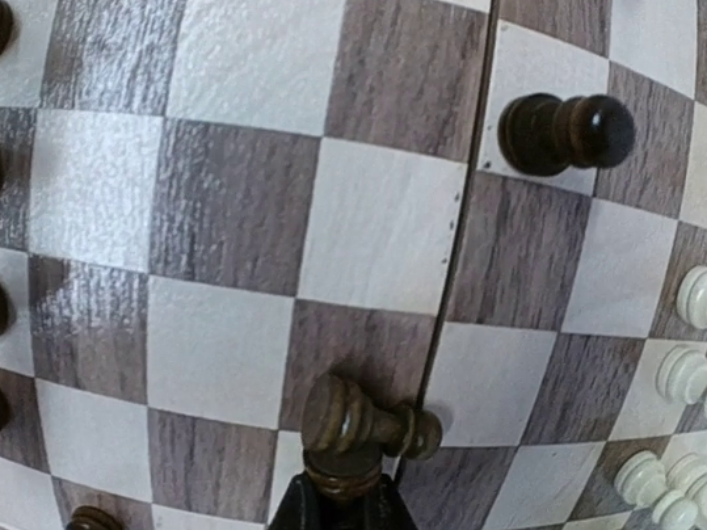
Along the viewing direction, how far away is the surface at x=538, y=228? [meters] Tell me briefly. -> In this image, the depth of the surface at x=538, y=228 is roughly 0.086 m.
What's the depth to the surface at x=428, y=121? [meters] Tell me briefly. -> Relative to the camera, the surface at x=428, y=121 sits at a depth of 0.079 m.
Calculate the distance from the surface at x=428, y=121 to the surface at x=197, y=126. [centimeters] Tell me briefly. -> The distance separating the surface at x=428, y=121 and the surface at x=197, y=126 is roughly 4.3 cm.
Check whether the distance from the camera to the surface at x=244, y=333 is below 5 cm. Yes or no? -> No
